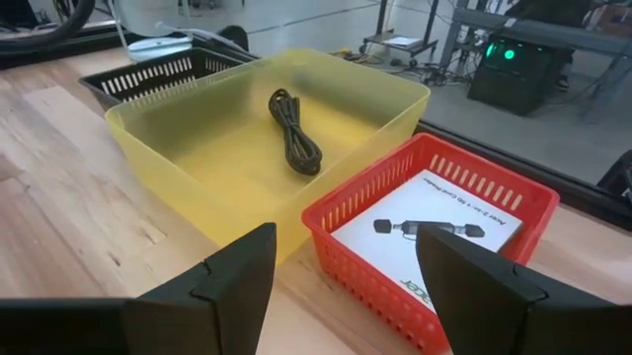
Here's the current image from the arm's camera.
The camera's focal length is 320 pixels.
1. How far from the tips of my gripper is the translucent yellow plastic bin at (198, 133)? Roughly is fine.
28 centimeters.
2. From the tips of the fingers, how far is it to the red basket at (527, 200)? Roughly is fine.
20 centimeters.
